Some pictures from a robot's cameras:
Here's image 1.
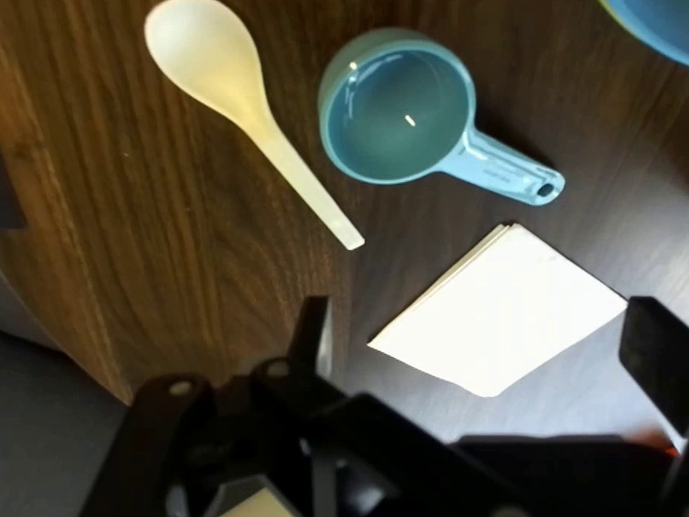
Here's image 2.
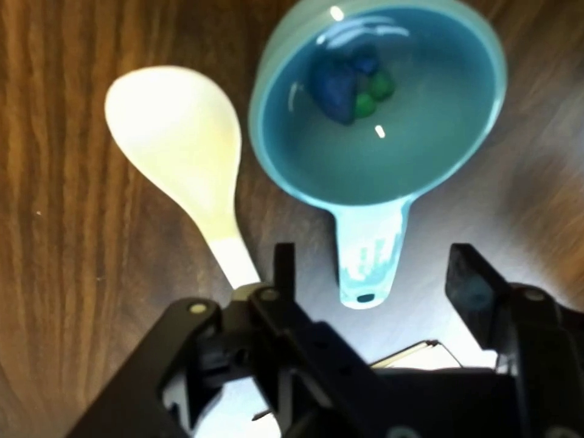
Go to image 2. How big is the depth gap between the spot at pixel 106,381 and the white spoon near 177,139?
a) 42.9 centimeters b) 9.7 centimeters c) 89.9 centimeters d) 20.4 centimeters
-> b
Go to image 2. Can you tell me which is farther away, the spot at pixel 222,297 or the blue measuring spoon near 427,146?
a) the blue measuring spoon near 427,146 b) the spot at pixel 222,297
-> b
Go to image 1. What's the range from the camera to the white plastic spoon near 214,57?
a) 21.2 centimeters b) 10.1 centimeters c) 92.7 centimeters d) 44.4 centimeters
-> a
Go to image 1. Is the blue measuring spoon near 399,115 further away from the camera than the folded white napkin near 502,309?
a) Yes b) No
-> b
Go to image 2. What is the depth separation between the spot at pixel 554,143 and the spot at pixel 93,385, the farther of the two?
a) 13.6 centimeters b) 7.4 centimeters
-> b
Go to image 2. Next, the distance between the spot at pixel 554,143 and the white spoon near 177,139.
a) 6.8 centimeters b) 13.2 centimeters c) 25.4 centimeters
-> b
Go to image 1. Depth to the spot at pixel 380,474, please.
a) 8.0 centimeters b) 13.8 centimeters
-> a
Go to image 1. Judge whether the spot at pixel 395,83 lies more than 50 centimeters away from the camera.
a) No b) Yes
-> a
